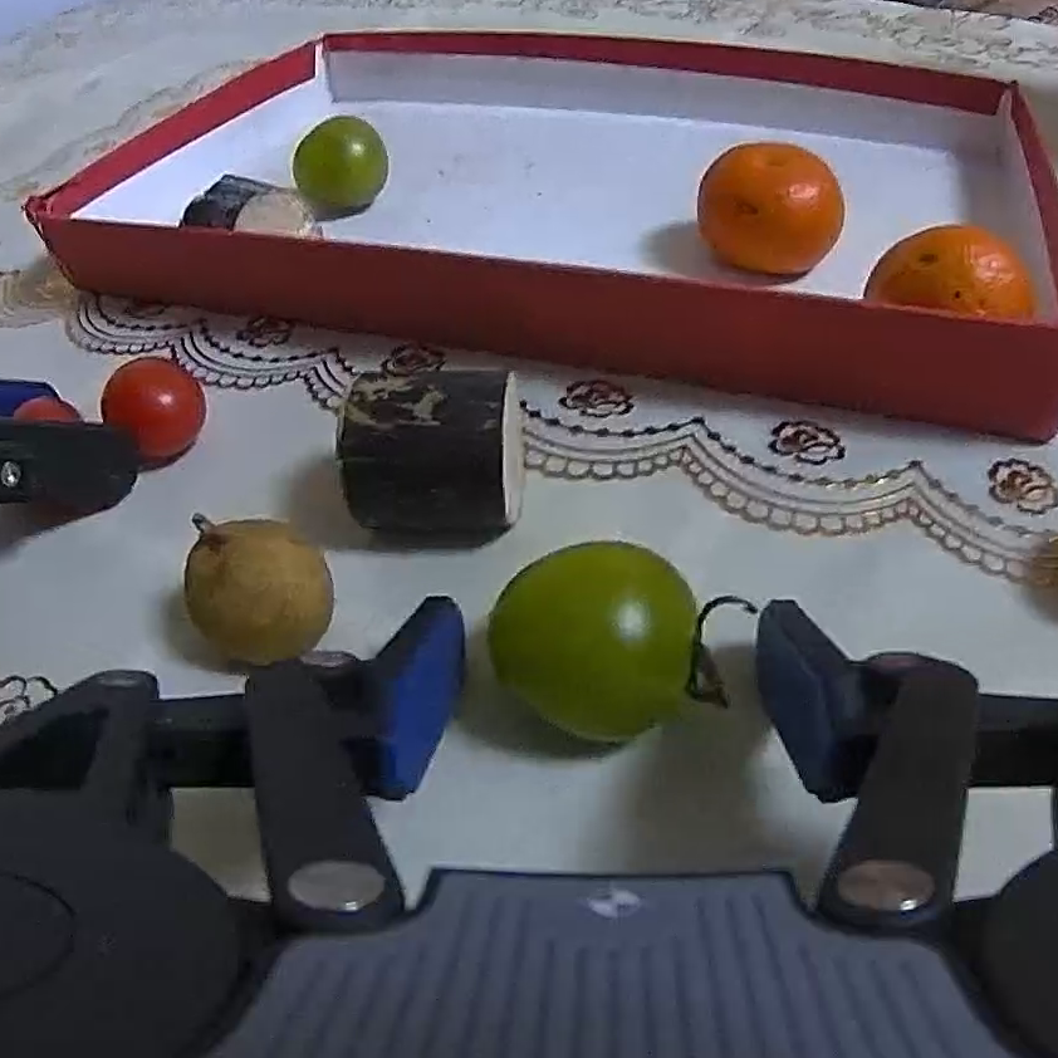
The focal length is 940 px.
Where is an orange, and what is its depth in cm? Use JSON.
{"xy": [773, 207], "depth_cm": 26.5}
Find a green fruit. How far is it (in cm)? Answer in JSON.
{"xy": [591, 627], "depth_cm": 13.0}
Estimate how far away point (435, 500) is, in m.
0.186
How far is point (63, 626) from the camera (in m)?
0.174
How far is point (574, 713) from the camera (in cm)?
13.5
